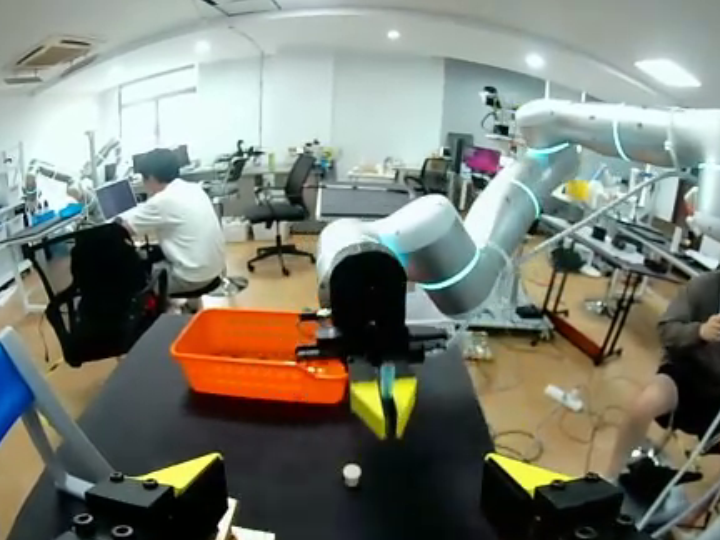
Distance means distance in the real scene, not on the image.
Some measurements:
| point-to-point distance pixel 497,137–pixel 127,445 | 2.31 metres |
| true distance pixel 622,260 to pixel 230,127 | 5.10 metres |
| pixel 390,182 ↔ pixel 220,54 distance | 3.33 metres |
| pixel 220,54 camera depth | 4.13 metres |
| depth difference (pixel 230,127 farther than pixel 390,182) | 1.49 metres |
| pixel 622,260 camera distance | 1.62 metres |
| camera-to-pixel 127,445 distance | 0.40 metres |
